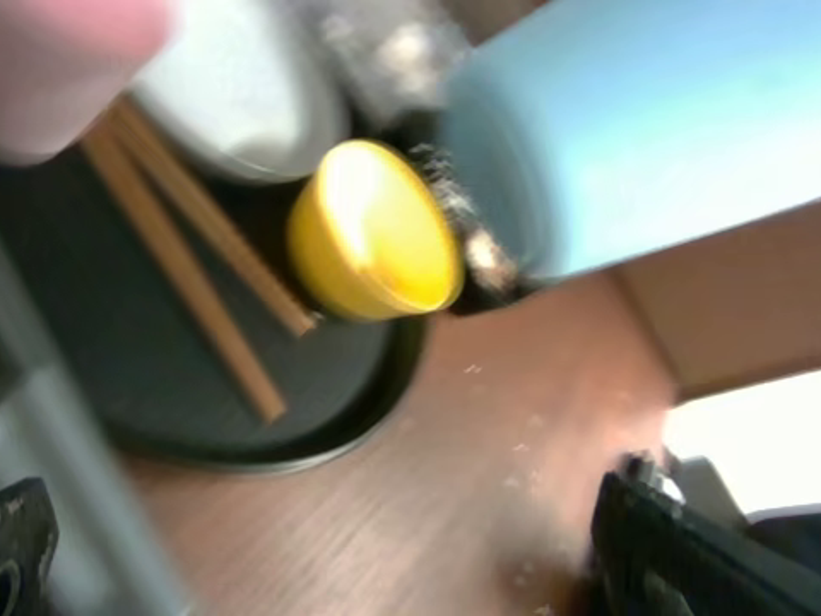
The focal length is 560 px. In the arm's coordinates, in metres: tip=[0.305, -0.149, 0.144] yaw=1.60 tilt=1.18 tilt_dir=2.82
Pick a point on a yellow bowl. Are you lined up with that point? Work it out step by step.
Yellow bowl: at (392, 264)
Spot straight below the gripper: (174, 552)
Error right in the picture ≈ 0.174 m
Error up in the picture ≈ 0.228 m
Picture right, in the arm's axes = (cos(yaw), sin(yaw)) = (cos(1.60), sin(1.60)) = (-0.029, 1.000)
Picture up, in the arm's axes = (-sin(yaw), cos(yaw)) = (-1.000, -0.029)
Move = error right · picture right + error up · picture up = 0.174 · (-0.029, 1.000) + 0.228 · (-1.000, -0.029) = (-0.233, 0.167) m
New position = tip + move = (0.305, -0.149) + (-0.233, 0.167) = (0.072, 0.018) m
Distance to move = √((-0.233)² + 0.167²) = 0.287 m
Lined up (within 0.02 m)? 0.287 ≥ 0.02, so no
